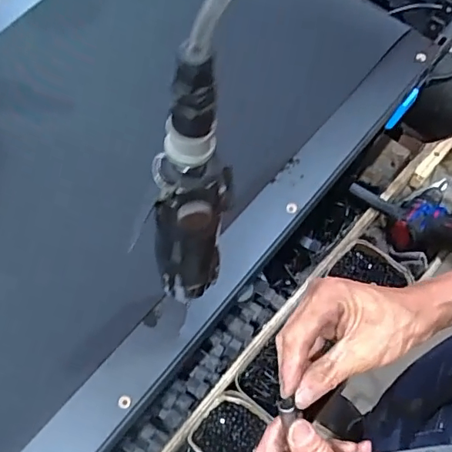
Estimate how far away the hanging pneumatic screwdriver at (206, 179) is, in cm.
31.2
